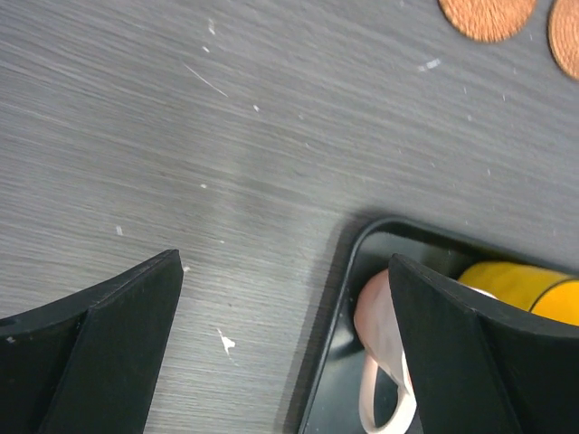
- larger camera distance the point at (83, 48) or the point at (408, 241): the point at (408, 241)
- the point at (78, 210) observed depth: 0.251 m
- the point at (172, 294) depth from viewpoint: 0.136 m
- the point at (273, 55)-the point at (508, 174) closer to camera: the point at (273, 55)
